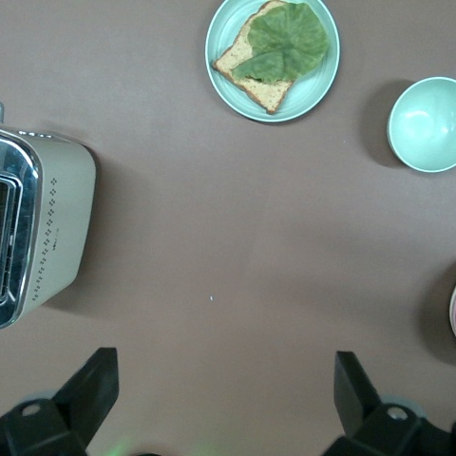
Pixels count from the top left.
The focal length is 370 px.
(1) Calculate the gripper-frame translation, excluding approach, that aligns the gripper with the toaster @ (17, 222).
Solution: The offset is 26.6 centimeters to the left and 4.9 centimeters up.
(2) distance from camera to the toaster @ (17, 222)?
Solution: Depth: 43.4 centimeters.
